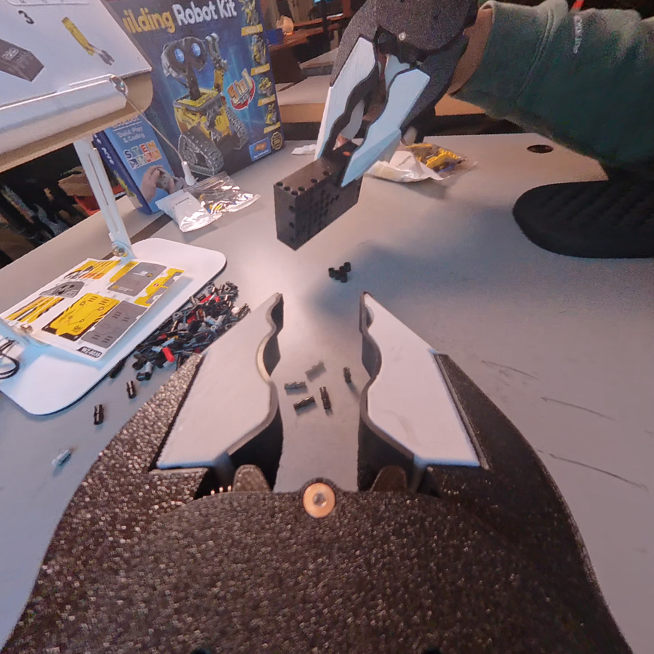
depth of pixel 5,236
Use millimeters. Digits only.
2030
Of the two, pixel 618,512 and pixel 541,423, which one is farther back?
pixel 541,423
Which is closer to where the photo was taken from, pixel 427,181 or pixel 529,336?
pixel 529,336
